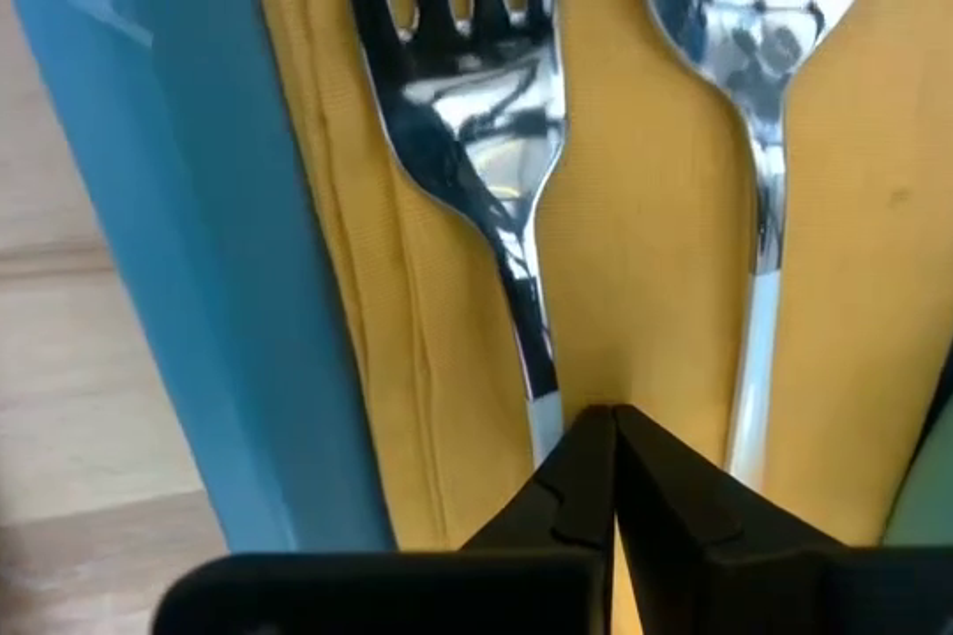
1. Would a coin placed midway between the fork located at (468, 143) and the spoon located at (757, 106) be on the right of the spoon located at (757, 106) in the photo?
no
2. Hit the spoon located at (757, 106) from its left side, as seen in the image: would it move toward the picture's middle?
no
